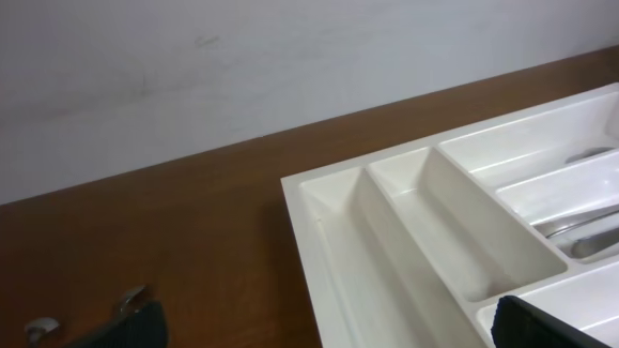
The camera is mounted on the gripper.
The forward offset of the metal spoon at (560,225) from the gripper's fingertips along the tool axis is 8 inches.
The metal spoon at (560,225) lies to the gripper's right.
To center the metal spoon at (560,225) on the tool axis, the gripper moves 8 inches to the right and 4 inches down.
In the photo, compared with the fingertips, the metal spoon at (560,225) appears higher.
